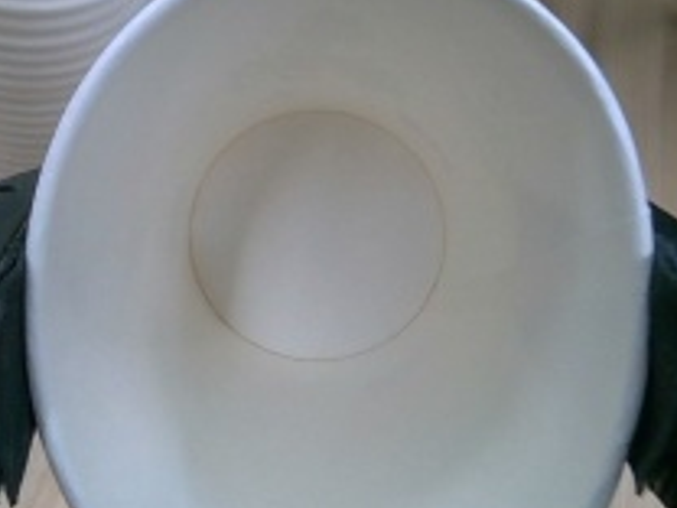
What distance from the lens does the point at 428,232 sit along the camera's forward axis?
130 millimetres

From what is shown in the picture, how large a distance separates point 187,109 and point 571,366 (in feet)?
0.194

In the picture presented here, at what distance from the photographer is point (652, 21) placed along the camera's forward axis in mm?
392

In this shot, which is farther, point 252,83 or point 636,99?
point 636,99

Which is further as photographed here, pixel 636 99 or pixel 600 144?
pixel 636 99

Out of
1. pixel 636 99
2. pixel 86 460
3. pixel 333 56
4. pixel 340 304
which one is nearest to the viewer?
pixel 86 460

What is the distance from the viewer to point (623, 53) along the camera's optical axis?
0.371m

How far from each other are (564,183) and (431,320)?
4.1cm

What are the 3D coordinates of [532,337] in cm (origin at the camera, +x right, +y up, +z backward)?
(2.5, -1.1, -9.9)

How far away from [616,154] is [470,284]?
3.9 cm

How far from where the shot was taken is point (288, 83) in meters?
0.108

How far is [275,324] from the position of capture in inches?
5.42

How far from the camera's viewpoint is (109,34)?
7.11 inches

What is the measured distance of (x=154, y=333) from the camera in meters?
0.104

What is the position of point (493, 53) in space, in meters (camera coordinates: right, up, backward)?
(0.018, 0.024, -0.088)

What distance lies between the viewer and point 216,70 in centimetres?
9.2

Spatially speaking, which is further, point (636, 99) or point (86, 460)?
point (636, 99)

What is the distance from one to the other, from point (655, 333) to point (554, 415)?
0.016 m

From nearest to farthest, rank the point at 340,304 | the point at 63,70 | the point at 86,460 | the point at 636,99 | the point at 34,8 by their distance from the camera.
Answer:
1. the point at 86,460
2. the point at 340,304
3. the point at 34,8
4. the point at 63,70
5. the point at 636,99

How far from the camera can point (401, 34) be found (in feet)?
0.300

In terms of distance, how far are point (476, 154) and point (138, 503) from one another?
0.065 metres

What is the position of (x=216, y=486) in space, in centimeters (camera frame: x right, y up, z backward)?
(-1.6, -3.0, -9.2)

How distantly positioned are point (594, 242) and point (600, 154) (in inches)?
0.44
